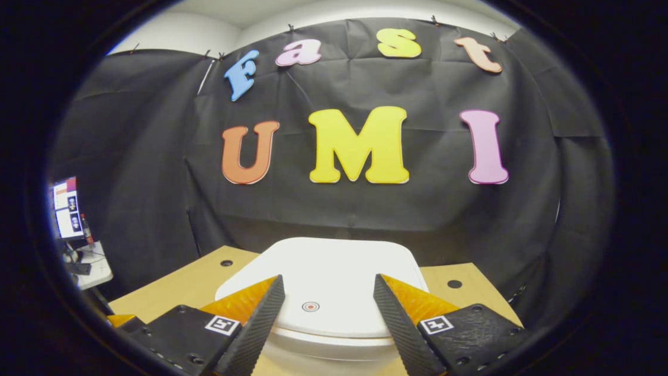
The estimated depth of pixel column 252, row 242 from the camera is 756 mm.
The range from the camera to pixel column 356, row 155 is 619 mm.
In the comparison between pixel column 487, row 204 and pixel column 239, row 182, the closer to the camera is pixel column 487, row 204.
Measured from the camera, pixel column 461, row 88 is 478 mm away.
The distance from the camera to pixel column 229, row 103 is 761 mm.
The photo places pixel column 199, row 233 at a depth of 812 mm.
